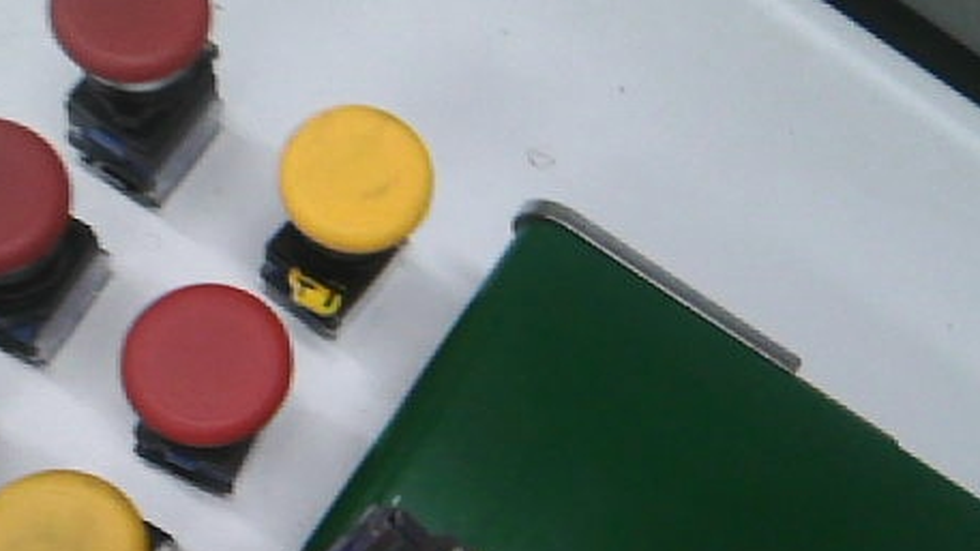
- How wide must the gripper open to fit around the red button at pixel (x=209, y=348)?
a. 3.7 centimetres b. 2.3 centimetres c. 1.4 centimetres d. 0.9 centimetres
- a
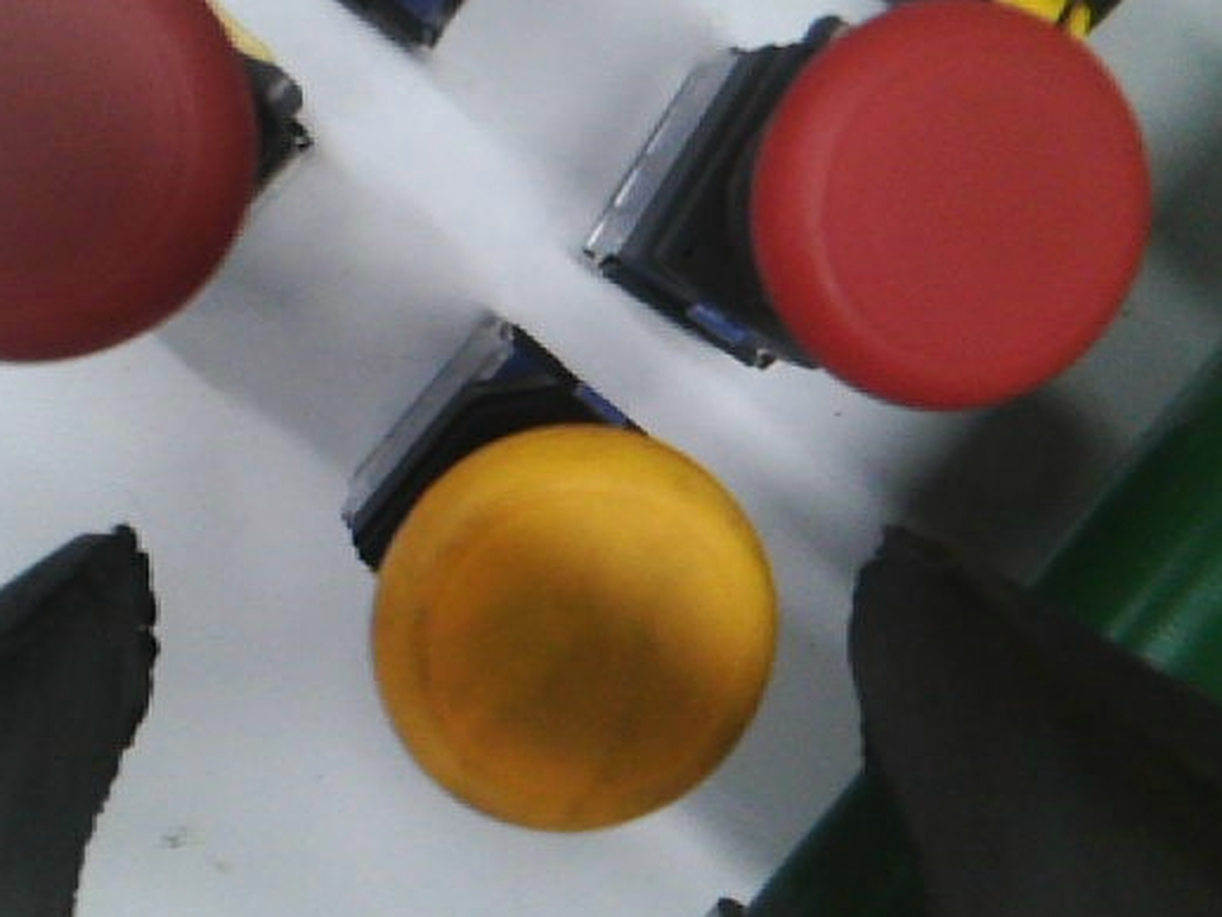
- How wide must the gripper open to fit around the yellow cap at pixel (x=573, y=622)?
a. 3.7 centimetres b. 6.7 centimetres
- a
